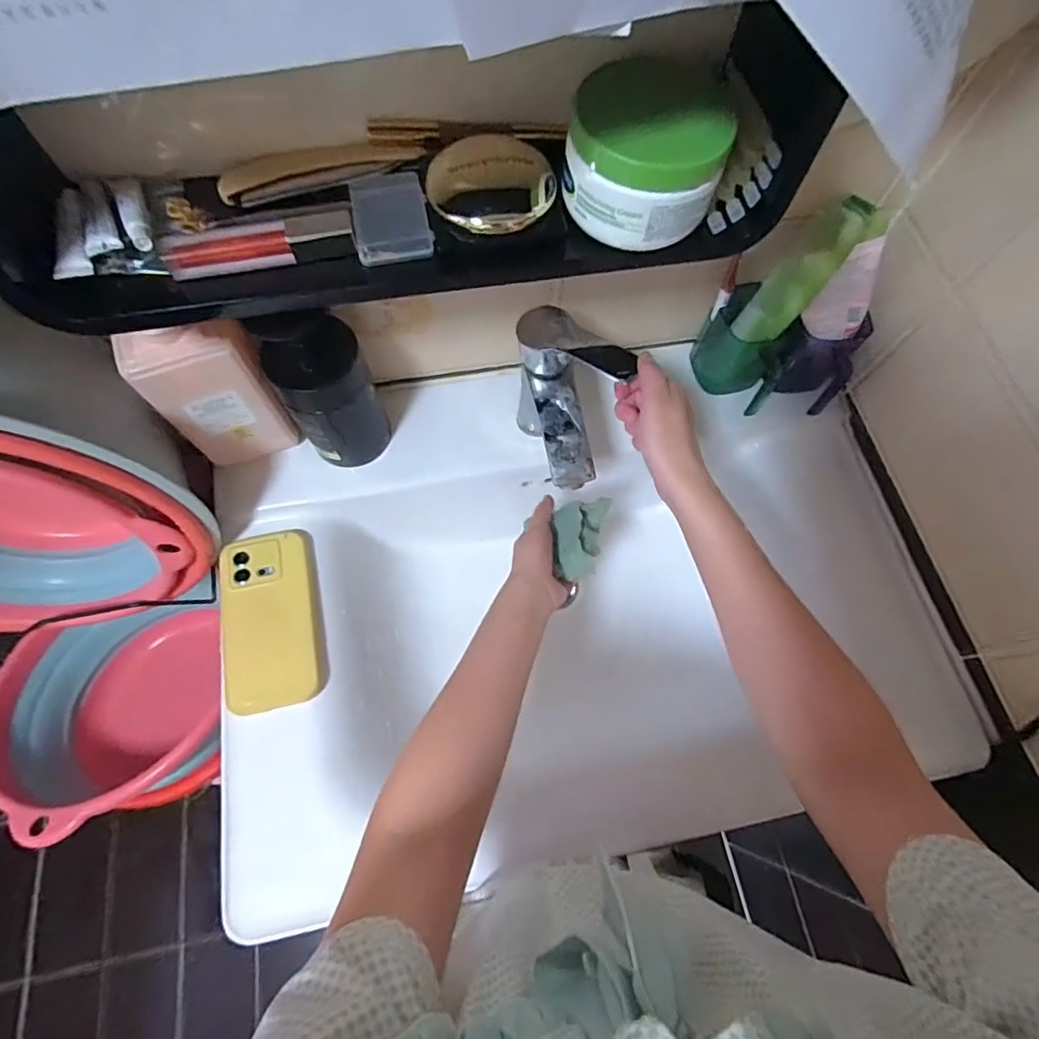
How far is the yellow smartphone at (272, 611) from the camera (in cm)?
52.6
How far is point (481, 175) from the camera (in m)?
0.322
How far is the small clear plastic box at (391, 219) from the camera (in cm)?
33.8
